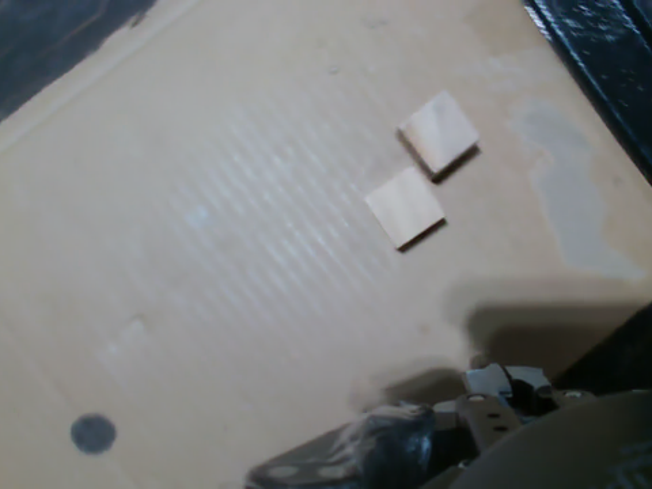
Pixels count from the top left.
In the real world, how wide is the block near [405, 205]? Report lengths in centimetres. about 2.9 cm
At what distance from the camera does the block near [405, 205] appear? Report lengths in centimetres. about 29.9 cm
